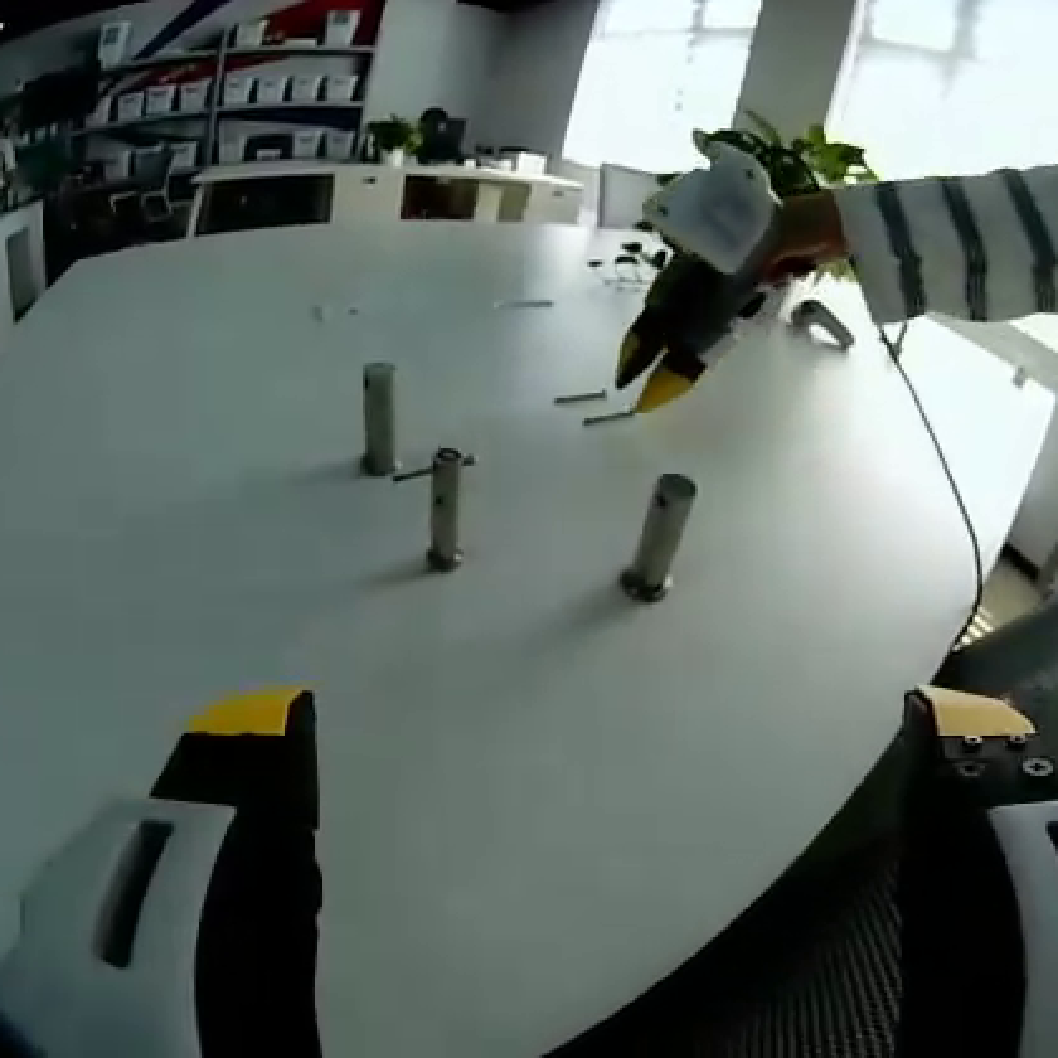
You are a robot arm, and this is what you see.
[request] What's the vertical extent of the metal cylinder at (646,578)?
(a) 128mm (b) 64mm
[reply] b
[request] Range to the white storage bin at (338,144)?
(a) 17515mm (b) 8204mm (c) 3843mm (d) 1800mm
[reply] c
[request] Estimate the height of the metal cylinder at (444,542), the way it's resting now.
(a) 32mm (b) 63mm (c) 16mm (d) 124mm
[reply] b
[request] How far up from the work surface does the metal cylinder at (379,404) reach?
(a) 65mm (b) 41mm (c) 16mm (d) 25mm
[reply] a
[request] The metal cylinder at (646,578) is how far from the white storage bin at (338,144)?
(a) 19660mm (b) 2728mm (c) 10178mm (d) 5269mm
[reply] d
